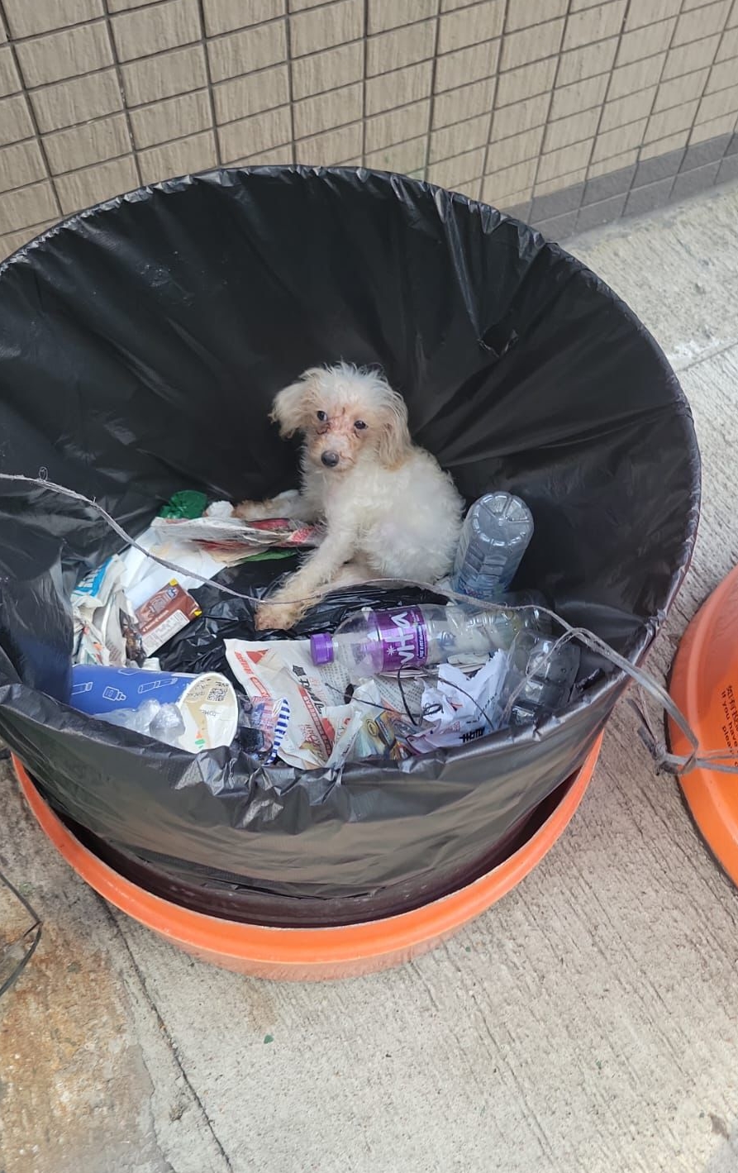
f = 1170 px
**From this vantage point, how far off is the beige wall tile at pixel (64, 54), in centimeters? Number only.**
107.1

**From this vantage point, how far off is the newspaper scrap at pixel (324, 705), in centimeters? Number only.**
112.0

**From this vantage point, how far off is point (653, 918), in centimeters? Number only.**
109.0

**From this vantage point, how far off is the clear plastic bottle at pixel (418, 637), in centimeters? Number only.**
114.9

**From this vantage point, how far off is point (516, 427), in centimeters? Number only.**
118.2

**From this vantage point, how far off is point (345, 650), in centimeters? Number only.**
115.5

